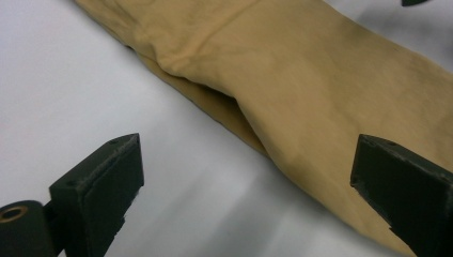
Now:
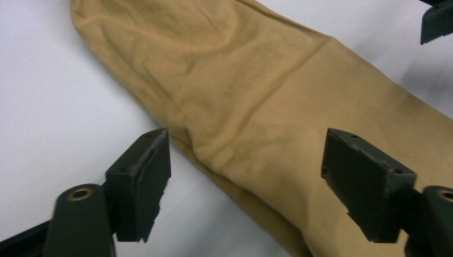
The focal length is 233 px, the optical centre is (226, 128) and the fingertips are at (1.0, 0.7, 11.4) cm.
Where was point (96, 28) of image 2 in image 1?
out of view
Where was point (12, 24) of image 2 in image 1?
out of view
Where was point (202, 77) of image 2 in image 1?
[164, 5]
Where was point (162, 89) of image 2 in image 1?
[130, 16]
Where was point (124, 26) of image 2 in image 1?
out of view
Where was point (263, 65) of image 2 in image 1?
[221, 1]
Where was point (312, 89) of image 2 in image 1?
[267, 21]
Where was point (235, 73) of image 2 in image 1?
[194, 4]
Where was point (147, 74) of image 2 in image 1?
[118, 6]
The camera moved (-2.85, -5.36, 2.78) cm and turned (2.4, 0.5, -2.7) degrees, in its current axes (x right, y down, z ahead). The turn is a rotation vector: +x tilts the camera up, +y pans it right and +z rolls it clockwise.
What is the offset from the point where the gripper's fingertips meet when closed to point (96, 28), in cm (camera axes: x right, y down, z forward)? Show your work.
Match in image 1: out of view, so can't triangulate
Depth ≈ 16.9 cm
Right of the camera ≈ -9.6 cm
Down from the camera ≈ -7.3 cm
Offset = (right, down, depth) - fingertips = (-9.6, -7.3, 16.9) - (1.0, 0.7, 11.4) = (-10.6, -8.0, 5.5) cm
Would the fingertips close on that exact spot? no
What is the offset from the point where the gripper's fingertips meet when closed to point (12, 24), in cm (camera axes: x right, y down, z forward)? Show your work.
Match in image 1: out of view, so can't triangulate
Depth ≈ 18.5 cm
Right of the camera ≈ -17.2 cm
Down from the camera ≈ -8.4 cm
Offset = (right, down, depth) - fingertips = (-17.2, -8.4, 18.5) - (1.0, 0.7, 11.4) = (-18.2, -9.1, 7.1) cm
Would the fingertips close on that exact spot? no
